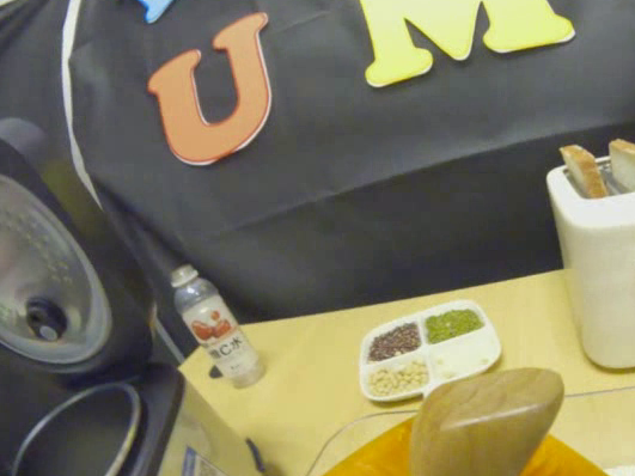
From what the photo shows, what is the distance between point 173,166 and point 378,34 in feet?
1.623

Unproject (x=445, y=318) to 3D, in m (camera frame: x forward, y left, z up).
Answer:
(0.455, -0.158, -0.116)

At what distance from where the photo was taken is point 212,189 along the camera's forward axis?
30.20 inches

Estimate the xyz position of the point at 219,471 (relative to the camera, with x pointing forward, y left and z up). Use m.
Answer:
(0.215, 0.084, -0.172)

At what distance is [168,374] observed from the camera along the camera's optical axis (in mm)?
272

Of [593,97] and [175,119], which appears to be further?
[175,119]

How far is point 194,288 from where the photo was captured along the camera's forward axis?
19.73 inches

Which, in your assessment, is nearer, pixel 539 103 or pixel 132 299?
pixel 132 299

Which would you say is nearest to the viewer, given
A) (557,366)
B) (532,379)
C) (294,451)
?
(532,379)

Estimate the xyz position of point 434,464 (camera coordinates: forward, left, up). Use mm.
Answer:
(69, -22, -57)

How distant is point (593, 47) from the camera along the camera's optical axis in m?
0.420

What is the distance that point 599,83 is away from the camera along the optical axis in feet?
1.416

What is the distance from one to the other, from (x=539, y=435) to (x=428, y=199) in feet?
1.904

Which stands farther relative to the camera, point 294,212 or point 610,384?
point 294,212

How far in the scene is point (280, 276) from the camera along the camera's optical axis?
76.5 centimetres

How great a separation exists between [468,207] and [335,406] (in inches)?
15.83

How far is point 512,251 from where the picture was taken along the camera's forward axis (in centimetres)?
57.2

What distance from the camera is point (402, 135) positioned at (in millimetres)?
606

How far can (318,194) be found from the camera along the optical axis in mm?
693

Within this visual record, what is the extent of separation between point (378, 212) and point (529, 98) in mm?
330

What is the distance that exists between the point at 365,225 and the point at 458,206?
167mm

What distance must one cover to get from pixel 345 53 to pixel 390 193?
0.981 feet

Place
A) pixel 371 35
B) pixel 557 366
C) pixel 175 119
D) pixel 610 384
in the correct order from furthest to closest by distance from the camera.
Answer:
pixel 175 119, pixel 371 35, pixel 557 366, pixel 610 384
